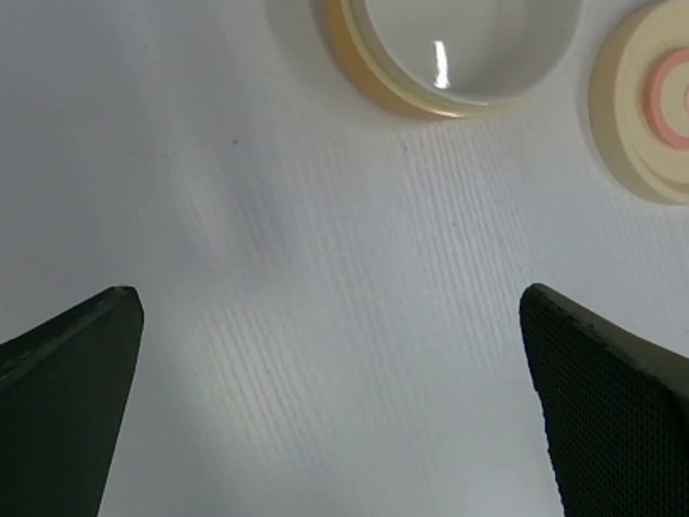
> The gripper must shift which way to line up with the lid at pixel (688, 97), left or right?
right
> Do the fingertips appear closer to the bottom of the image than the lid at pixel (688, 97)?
yes
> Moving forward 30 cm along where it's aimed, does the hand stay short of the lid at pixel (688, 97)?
no
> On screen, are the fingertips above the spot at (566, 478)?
yes
